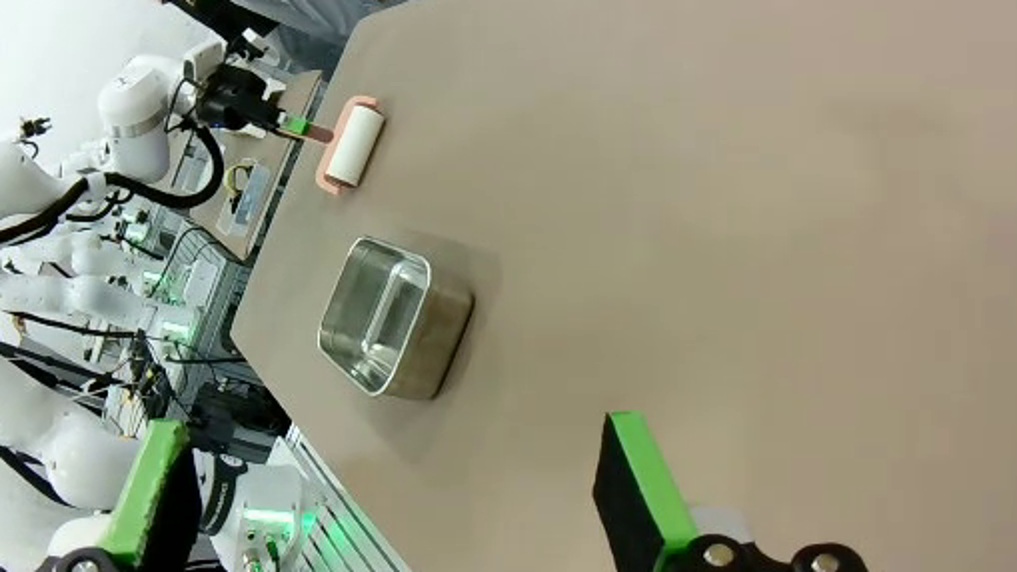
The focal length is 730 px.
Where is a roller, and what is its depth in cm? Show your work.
Position in the image: (356, 133)
Edges: (330, 193), (370, 99)
Apparent span = √((370 - 330)² + (193 - 99)²) = 102 px
Actual span ≈ 13.5 cm
Depth = focal length · actual span / apparent span = 730 · 13.5 / 102 = 96.6 cm
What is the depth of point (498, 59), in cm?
74.2
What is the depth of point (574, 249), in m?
0.538
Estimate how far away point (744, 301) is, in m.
0.389
